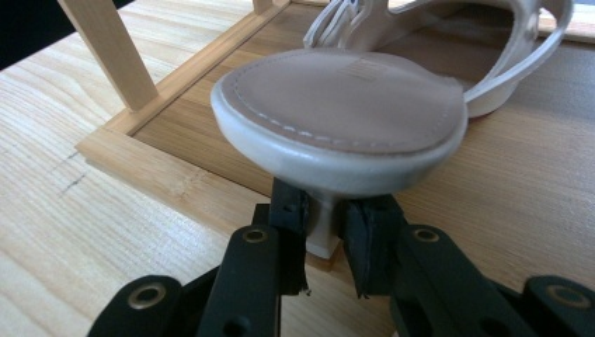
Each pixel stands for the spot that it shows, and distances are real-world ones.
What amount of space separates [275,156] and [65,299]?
0.12 meters

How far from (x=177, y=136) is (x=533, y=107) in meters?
0.19

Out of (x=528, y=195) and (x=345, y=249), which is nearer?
(x=345, y=249)

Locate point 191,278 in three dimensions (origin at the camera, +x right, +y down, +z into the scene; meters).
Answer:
(-0.042, 0.044, 0.121)

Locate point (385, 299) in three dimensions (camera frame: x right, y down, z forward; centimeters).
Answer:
(3.1, 4.6, 10.6)

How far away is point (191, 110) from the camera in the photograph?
0.18 meters

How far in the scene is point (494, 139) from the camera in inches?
5.73

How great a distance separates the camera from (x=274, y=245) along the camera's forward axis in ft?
0.22

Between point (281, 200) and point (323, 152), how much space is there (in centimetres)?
2.2

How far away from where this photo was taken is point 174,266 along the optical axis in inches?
4.92

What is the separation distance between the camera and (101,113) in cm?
19.8

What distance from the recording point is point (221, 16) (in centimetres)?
27.4

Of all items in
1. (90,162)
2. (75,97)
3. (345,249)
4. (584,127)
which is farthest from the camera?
(75,97)

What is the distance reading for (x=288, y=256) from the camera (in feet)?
0.25

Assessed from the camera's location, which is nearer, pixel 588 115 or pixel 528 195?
pixel 528 195

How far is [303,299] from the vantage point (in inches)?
4.40

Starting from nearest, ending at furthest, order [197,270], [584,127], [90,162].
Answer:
[197,270], [584,127], [90,162]

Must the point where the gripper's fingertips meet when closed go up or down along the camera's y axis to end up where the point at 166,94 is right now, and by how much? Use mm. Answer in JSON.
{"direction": "up", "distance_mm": 52}

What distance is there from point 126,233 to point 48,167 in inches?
3.01

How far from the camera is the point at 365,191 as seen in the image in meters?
0.07

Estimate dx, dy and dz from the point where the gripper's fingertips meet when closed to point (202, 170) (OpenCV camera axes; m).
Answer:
(-0.053, -0.005, 0.031)

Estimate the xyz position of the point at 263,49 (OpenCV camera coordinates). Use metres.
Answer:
(-0.024, -0.084, 0.217)

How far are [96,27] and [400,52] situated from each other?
0.17m

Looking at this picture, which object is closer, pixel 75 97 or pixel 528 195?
pixel 528 195

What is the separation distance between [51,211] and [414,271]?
17.0 centimetres

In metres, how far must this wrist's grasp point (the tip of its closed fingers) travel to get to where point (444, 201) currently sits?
0.06

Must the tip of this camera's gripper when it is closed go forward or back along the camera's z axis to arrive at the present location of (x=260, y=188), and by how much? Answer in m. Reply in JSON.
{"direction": "forward", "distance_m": 0.027}
